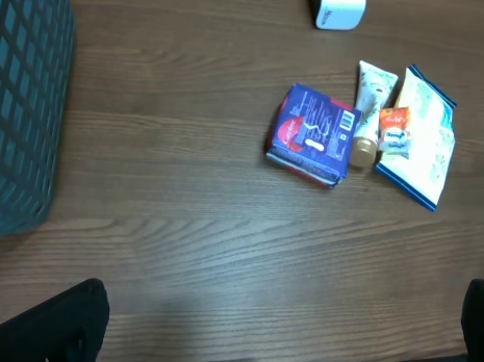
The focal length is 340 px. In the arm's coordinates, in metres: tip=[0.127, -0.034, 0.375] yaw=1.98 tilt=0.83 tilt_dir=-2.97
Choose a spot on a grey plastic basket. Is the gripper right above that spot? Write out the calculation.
Grey plastic basket: pixel (3, 131)
Where the gripper would land: (204, 298)
Gap right in the picture ≈ -0.191 m
Gap up in the picture ≈ 0.133 m
Picture right, in the arm's axes = (cos(yaw), sin(yaw)) = (cos(1.98), sin(1.98)) = (-0.398, 0.917)
Picture up, in the arm's axes = (-sin(yaw), cos(yaw)) = (-0.917, -0.398)
Move = gap right * picture right + gap up * picture up = -0.191 * (-0.398, 0.917) + 0.133 * (-0.917, -0.398) = (-0.046, -0.228) m
Target = tip + move = (0.127, -0.034) + (-0.046, -0.228) = (0.081, -0.262) m
Distance to move = sqrt((-0.046)^2 + (-0.228)^2) = 0.233 m
Lined up (within 0.02 m)? 0.233 >= 0.02, so no
